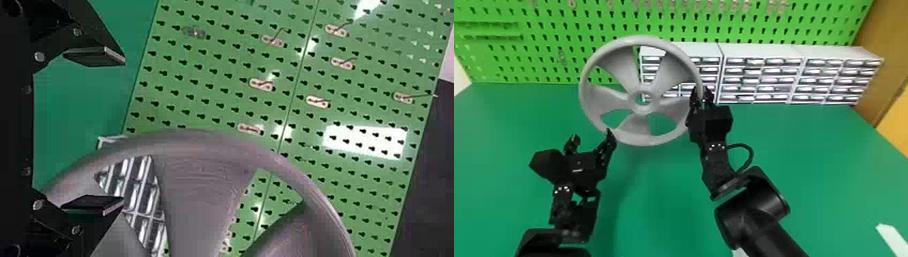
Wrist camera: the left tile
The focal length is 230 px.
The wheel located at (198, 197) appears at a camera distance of 183 millimeters.
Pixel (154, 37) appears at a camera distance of 718 millimeters.
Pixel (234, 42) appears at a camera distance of 734 millimeters.
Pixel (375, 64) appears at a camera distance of 782 millimeters.
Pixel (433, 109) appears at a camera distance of 857 millimeters.
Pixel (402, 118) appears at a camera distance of 794 millimeters.
